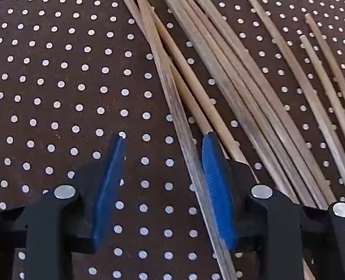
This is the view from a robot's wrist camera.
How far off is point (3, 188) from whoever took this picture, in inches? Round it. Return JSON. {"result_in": 5}
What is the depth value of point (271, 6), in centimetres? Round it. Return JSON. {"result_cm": 17}
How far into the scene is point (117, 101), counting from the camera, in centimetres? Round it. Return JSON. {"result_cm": 14}
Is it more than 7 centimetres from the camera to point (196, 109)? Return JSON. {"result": true}
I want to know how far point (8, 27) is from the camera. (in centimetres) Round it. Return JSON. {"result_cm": 14}
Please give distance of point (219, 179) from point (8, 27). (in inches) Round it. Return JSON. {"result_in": 6}
